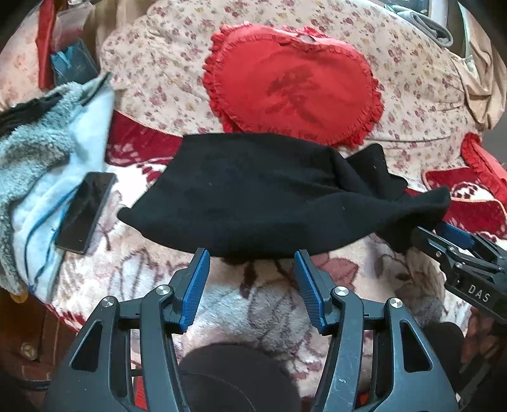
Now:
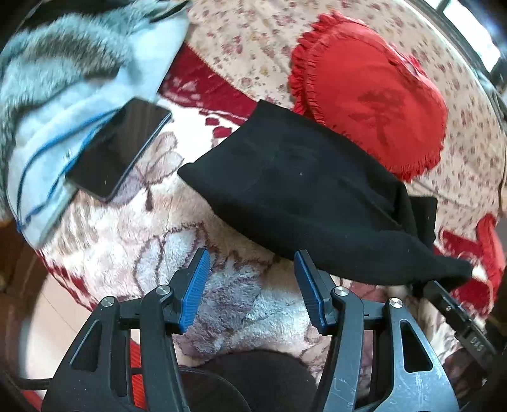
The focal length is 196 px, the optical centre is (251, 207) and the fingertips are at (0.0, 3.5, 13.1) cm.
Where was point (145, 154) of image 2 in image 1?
[103, 212]
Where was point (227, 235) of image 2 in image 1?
[162, 252]
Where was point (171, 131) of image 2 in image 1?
[116, 189]
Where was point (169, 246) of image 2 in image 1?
[124, 271]
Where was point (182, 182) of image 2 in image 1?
[124, 223]
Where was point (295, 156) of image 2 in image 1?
[220, 169]
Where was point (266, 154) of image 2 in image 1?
[192, 178]
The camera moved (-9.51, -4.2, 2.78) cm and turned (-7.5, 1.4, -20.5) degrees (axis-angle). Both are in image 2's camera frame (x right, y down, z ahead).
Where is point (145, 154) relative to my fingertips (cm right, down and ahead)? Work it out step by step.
In image 1: (103, 212)
Lens distortion: too large to triangulate
Depth by eye ≈ 20.1 cm
Right of the camera ≈ -12.4 cm
Down from the camera ≈ -6.2 cm
Offset = (right, down, depth) − fingertips = (-12.4, -6.2, 20.1) − (0.0, 3.5, 13.1) = (-12.4, -9.7, 7.0) cm
Between the fingers? no
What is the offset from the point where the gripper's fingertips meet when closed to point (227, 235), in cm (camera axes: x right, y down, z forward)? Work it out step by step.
In image 1: (162, 252)
Lens distortion: too large to triangulate
Depth by eye ≈ 18.3 cm
Right of the camera = (x − centre x) × depth / focal length = (227 − 251) × 18.3 / 196 = -2.2 cm
Down from the camera = (y − centre y) × depth / focal length = (235 − 207) × 18.3 / 196 = 2.6 cm
Offset = (right, down, depth) − fingertips = (-2.2, 2.6, 18.3) − (0.0, 3.5, 13.1) = (-2.2, -0.9, 5.2) cm
Between the fingers? no
